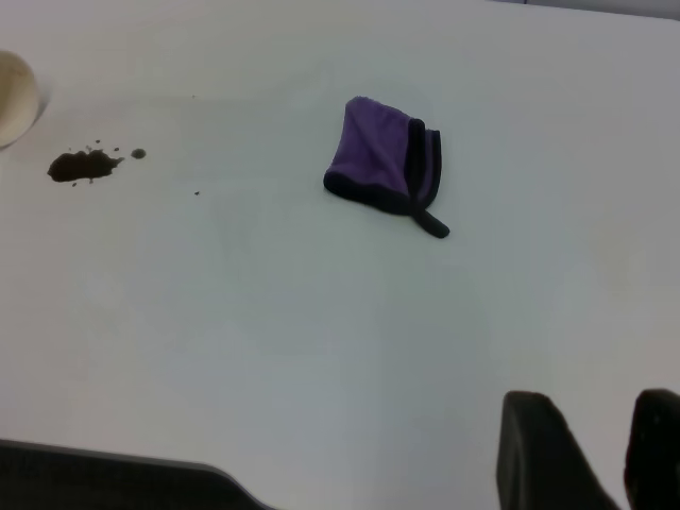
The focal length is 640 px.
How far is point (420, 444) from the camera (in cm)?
47.8
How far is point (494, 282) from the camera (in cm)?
55.3
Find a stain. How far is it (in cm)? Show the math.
Location: (81, 165)
Edge pixels: (49, 169), (120, 161)
Size in the image = √((120 − 49)² + (169 − 161)²) = 71 px
True size ≈ 6.6 cm
Depth = focal length × true size / size in the image = 640 × 6.6 / 71 = 59.5 cm
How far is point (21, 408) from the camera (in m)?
0.49
